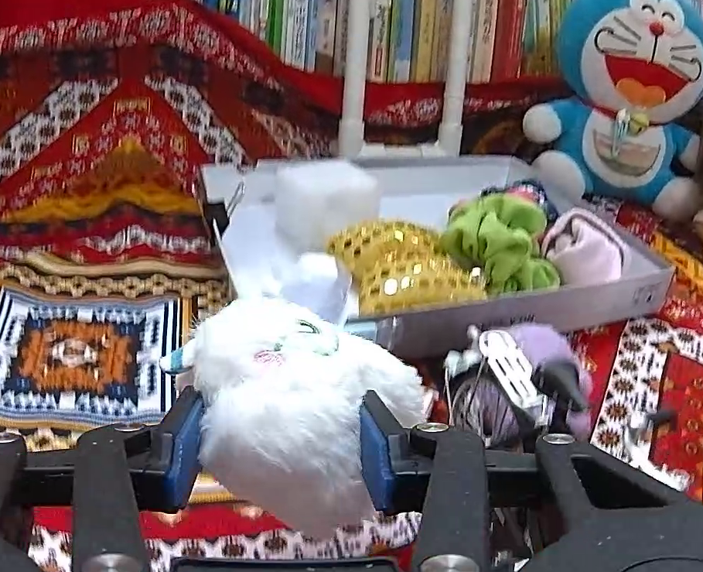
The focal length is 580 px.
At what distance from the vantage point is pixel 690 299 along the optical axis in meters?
0.411

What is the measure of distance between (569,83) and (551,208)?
0.206 m

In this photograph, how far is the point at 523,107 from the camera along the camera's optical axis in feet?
1.920

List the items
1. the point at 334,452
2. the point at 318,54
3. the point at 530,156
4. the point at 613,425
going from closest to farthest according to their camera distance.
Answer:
the point at 334,452, the point at 613,425, the point at 318,54, the point at 530,156

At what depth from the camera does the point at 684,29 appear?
1.478 ft

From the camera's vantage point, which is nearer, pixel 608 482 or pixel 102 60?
pixel 608 482

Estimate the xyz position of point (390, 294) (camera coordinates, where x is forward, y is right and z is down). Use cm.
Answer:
(30.9, 2.1, 0.5)

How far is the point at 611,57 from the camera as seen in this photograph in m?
0.478

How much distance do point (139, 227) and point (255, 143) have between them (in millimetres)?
178

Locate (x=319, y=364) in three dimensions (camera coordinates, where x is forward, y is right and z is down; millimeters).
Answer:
(148, -8, 20)

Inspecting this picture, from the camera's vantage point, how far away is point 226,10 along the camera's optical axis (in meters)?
0.470

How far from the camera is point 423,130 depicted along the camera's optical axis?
58.8 centimetres

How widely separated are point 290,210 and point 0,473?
32.9 cm

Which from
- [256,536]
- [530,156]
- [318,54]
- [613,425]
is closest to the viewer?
[256,536]

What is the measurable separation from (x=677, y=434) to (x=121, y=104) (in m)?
0.482

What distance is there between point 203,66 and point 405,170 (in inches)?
7.92

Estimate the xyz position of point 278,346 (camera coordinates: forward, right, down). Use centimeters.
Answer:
(15.1, -1.9, 1.6)

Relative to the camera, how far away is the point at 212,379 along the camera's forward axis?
147 millimetres

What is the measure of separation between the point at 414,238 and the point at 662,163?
1.164 feet

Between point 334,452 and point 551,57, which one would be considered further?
point 551,57

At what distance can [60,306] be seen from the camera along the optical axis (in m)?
0.307

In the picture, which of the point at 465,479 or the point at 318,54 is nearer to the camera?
the point at 465,479

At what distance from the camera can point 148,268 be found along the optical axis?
353mm
